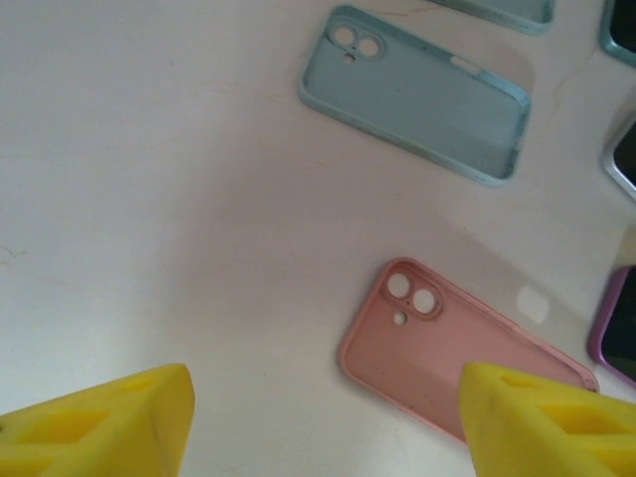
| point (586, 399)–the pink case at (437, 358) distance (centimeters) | 15.5 |
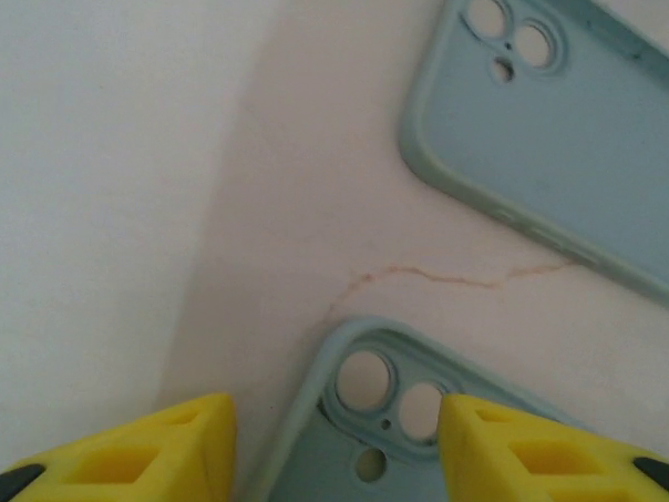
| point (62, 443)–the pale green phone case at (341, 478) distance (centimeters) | 5.9 |
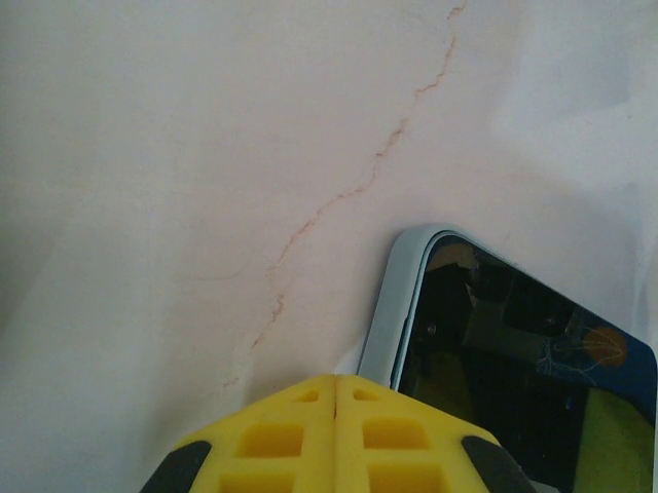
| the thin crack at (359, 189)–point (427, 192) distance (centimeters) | 2.7 |
